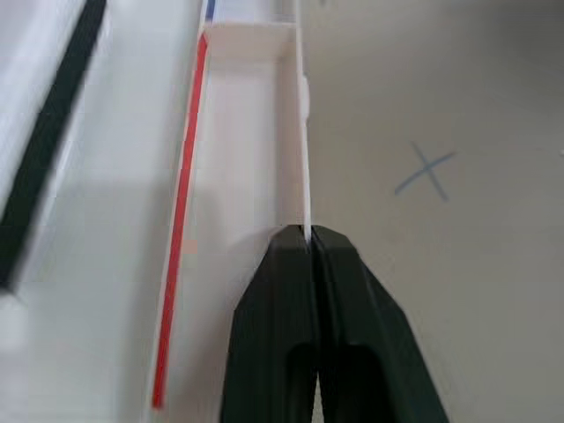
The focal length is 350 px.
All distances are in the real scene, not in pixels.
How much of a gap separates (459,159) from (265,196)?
2.87 inches

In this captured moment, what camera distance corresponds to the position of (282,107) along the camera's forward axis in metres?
0.132

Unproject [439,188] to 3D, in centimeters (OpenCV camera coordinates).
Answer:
(5.5, -0.9, 12.1)

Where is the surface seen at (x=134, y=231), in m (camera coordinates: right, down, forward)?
(-0.045, 0.006, 0.108)

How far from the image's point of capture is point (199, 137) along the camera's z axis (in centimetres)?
12.4

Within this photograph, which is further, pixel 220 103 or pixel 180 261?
pixel 220 103

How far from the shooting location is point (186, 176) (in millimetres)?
116

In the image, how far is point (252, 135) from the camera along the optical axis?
5.01 inches

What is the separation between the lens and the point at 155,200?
0.112m

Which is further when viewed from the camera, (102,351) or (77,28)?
(77,28)

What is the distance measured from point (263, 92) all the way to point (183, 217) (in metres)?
0.060

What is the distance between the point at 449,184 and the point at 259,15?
108 millimetres

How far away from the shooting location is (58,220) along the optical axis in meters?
0.107

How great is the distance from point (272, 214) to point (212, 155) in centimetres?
3.1

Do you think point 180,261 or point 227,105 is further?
point 227,105

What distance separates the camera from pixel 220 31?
0.441 ft

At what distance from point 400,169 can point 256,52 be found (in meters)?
0.073

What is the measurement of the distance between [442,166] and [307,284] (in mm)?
84

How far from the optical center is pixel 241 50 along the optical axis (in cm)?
13.9

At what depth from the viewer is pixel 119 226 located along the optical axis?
108 mm

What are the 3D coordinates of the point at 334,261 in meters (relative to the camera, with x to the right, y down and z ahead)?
(0.011, 0.010, 0.072)
